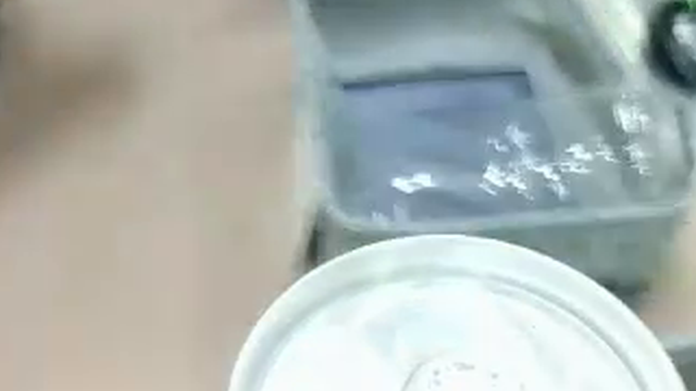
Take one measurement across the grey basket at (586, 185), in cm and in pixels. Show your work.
Real size: about 22.1 cm
Edges: (301, 104), (687, 137)
Size in pixels = sqrt((687 - 301)^2 + (137 - 104)^2) = 387 px
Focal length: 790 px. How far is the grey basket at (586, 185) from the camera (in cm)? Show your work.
Distance from the camera = focal length * real size / size in pixels = 790 * 22.1 / 387 = 45.1 cm
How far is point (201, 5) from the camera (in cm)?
73.0
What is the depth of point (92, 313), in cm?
51.5
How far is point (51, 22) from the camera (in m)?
0.74
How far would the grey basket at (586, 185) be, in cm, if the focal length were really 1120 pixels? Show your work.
Distance from the camera = focal length * real size / size in pixels = 1120 * 22.1 / 387 = 64.0 cm
